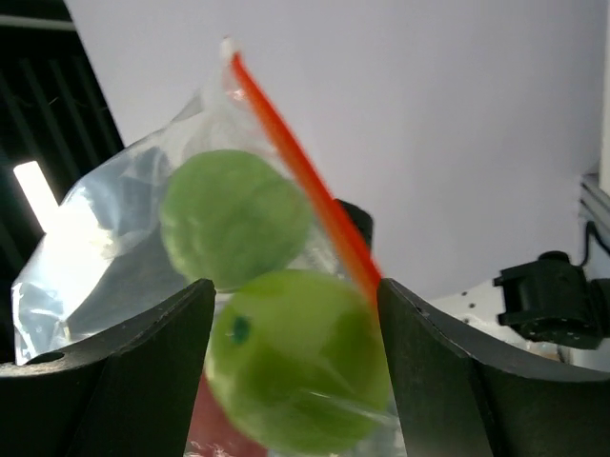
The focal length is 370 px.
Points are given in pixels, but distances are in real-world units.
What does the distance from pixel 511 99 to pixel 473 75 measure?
0.073 meters

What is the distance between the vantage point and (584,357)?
0.598 m

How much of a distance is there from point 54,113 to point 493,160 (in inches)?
83.63

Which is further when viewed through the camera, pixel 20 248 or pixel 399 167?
pixel 20 248

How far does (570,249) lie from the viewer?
26.62 inches

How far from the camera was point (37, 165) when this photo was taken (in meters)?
1.852

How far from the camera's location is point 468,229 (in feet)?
2.356

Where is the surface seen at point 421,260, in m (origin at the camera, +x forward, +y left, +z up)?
(0.775, -0.243, -0.060)

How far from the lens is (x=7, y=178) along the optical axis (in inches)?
68.66

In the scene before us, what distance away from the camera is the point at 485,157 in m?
0.653

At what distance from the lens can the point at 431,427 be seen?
0.089 meters

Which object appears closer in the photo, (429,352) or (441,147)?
(429,352)

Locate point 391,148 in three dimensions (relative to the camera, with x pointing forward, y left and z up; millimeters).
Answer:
(696, -161, 156)

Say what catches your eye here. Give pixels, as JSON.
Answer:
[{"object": "red-orange zip strip", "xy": [305, 181]}, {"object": "red ball", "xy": [205, 428]}]

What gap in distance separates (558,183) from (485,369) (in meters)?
0.707

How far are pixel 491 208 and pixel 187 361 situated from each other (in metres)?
0.695

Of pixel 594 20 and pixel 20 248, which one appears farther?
pixel 20 248

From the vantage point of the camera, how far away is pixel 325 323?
14.2cm
